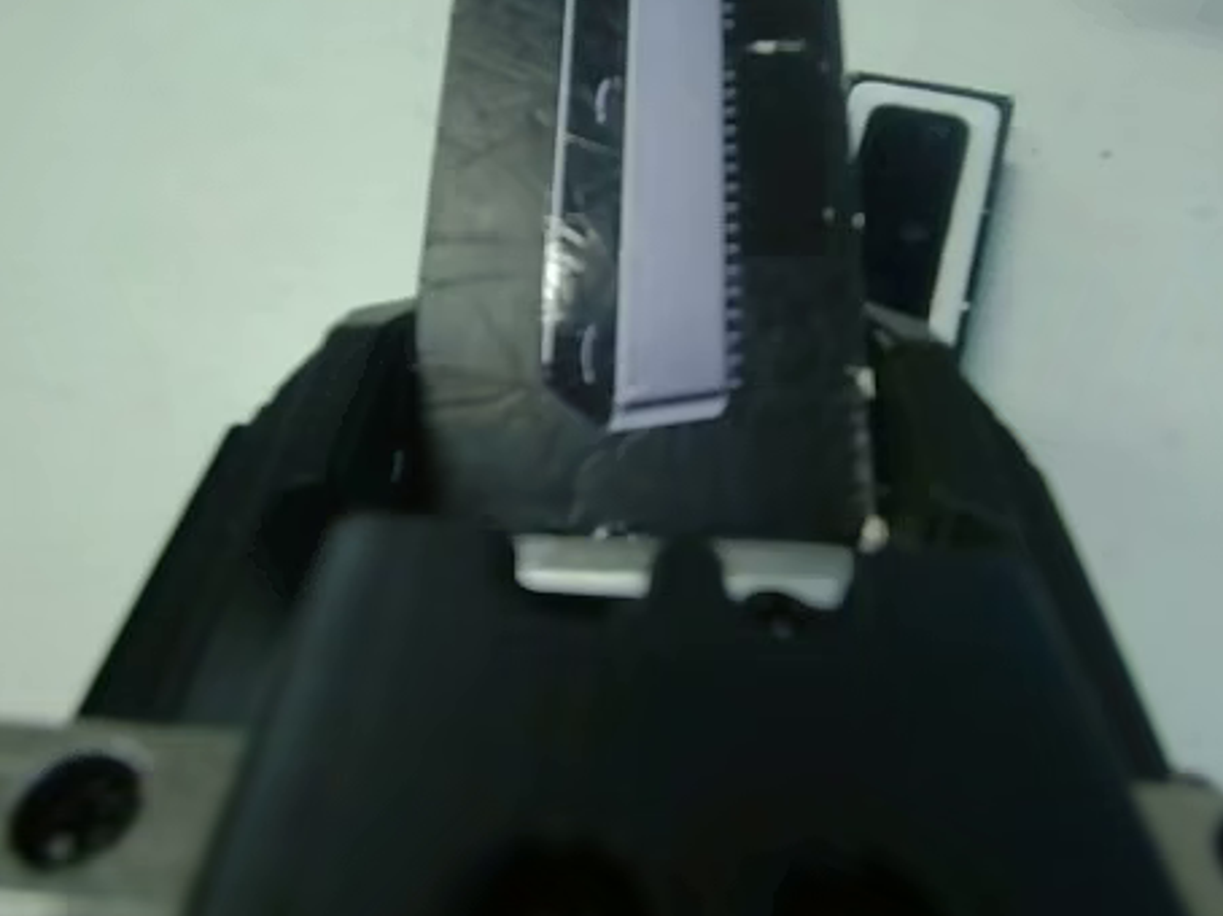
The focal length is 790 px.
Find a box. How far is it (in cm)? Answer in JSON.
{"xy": [645, 270], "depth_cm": 9.9}
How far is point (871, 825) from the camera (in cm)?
4.4
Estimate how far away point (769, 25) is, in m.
0.110
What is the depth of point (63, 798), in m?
0.051
